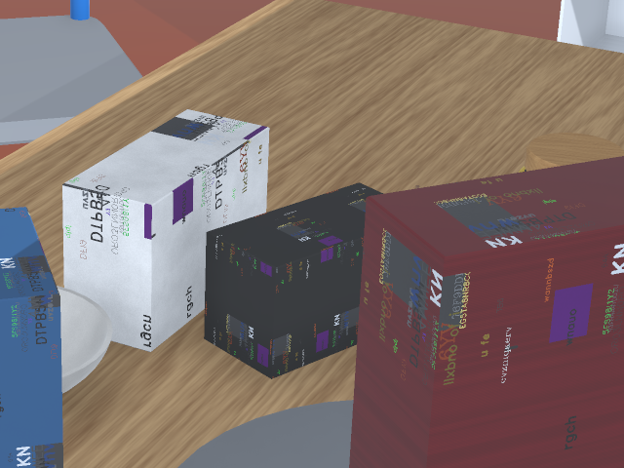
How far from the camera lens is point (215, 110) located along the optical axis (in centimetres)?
144.8

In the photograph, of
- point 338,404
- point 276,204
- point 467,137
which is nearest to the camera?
point 338,404

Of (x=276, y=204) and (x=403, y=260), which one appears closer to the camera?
(x=403, y=260)

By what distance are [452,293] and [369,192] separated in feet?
1.823

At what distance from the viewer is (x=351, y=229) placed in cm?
105.7

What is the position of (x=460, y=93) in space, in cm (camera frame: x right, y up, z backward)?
(13.2, 12.5, -151.6)

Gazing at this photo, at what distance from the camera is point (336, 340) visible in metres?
1.064

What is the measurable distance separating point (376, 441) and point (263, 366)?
1.395 ft

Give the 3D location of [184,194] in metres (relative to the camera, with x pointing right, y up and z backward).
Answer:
(-0.078, 0.024, -1.052)

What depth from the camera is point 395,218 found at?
57.7cm

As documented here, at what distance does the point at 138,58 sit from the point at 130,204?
2.753 meters

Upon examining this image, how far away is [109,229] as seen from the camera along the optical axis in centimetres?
103.8

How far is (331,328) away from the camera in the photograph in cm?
105.6

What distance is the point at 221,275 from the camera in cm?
104.5

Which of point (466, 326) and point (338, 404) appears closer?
point (466, 326)

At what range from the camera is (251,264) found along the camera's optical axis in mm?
1020

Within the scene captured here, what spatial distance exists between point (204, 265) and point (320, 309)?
0.097 m

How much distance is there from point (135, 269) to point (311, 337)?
0.379ft

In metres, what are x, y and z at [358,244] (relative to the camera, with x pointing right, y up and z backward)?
(0.028, -0.006, -1.047)

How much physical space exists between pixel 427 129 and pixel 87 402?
0.521 meters

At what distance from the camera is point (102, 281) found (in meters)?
1.055

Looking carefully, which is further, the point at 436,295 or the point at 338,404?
the point at 338,404

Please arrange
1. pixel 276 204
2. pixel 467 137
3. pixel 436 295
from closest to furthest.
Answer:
pixel 436 295 → pixel 276 204 → pixel 467 137
